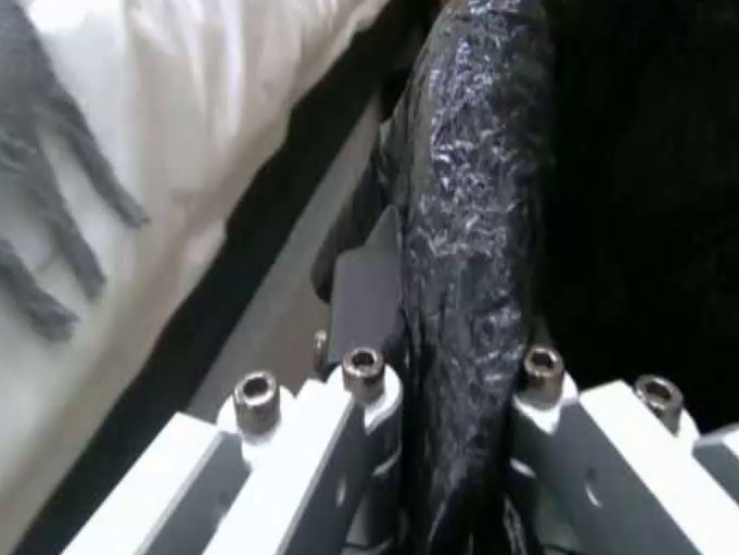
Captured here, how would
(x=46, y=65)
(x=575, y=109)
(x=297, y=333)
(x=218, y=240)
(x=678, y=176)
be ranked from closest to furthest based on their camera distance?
1. (x=575, y=109)
2. (x=678, y=176)
3. (x=46, y=65)
4. (x=218, y=240)
5. (x=297, y=333)

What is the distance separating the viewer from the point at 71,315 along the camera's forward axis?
0.33 m

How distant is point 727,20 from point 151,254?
1.220ft

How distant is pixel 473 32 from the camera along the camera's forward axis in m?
0.11

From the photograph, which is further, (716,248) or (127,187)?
(127,187)

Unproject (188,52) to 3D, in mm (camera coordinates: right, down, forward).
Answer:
(-159, -148, 461)

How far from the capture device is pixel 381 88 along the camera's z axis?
1.04 metres

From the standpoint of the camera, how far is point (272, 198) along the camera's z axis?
64.0cm

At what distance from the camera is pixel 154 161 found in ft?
1.37

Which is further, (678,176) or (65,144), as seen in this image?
(65,144)

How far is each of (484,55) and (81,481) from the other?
0.39 metres

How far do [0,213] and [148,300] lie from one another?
0.375 feet

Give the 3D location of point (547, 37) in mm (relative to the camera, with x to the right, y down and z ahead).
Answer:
(41, -41, 118)

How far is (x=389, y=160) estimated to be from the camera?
15.1 cm

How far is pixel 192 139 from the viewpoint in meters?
0.46

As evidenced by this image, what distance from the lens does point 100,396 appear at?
0.38 metres

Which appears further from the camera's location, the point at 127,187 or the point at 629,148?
the point at 127,187

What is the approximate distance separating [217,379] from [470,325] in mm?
474

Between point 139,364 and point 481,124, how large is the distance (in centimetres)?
38.4

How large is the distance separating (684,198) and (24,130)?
1.185 feet

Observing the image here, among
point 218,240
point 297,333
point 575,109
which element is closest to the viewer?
point 575,109

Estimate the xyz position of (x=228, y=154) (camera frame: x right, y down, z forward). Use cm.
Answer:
(-13.4, -8.8, 50.4)

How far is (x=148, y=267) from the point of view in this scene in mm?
399
